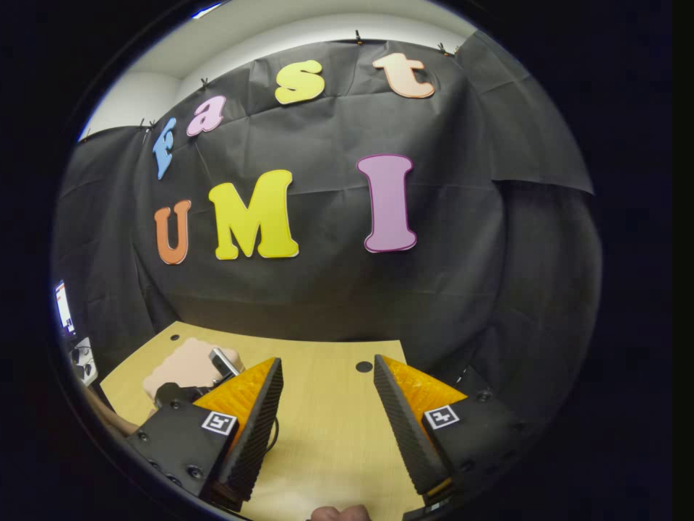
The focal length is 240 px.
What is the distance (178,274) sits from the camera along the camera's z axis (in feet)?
2.86

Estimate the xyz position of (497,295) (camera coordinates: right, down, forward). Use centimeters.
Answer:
(59.3, 13.7, 78.9)

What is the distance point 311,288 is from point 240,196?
455 mm

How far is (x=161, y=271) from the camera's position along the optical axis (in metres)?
0.89

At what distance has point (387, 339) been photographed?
2.778 ft

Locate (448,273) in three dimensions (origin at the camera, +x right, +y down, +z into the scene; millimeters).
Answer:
(354, 42, 772)

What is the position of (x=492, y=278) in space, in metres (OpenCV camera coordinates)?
(0.550, 0.063, 0.771)

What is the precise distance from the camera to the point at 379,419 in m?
0.48

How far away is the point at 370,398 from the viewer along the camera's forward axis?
22.44 inches

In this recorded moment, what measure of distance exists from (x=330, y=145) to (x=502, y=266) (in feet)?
2.53

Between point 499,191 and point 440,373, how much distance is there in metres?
0.87

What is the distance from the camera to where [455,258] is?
0.76 m

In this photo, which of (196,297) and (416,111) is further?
(196,297)

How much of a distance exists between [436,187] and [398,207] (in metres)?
0.16

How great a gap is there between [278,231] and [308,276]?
201mm

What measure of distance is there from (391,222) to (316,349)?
57.5 centimetres

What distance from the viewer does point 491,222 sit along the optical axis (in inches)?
28.52

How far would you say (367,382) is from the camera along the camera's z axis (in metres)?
0.64

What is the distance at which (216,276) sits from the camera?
0.84 m
